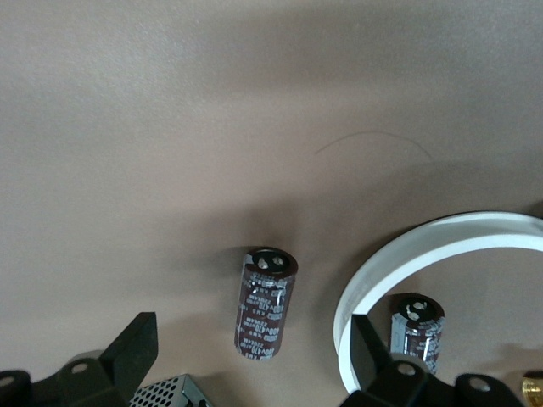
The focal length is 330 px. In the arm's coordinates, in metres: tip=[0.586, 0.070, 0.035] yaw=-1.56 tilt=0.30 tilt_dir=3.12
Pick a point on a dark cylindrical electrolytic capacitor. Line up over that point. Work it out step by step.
Dark cylindrical electrolytic capacitor: pixel (268, 273)
Where the gripper would land: (255, 310)
Gap right in the picture ~ 0.008 m
Gap up in the picture ~ 0.023 m
Picture right, in the arm's axes = (cos(yaw), sin(yaw)) = (cos(-1.56), sin(-1.56)) = (0.011, -1.000)
Picture up, in the arm's axes = (-sin(yaw), cos(yaw)) = (1.000, 0.011)
Move = gap right * picture right + gap up * picture up = 0.008 * (0.011, -1.000) + 0.023 * (1.000, 0.011) = (0.023, -0.008) m
Target = tip + move = (0.586, 0.070) + (0.023, -0.008) = (0.609, 0.062) m
Distance to move = sqrt(0.023**2 + (-0.008)**2) = 0.024 m
Lined up before moving (within 0.02 m)? 0.024 >= 0.02, so no
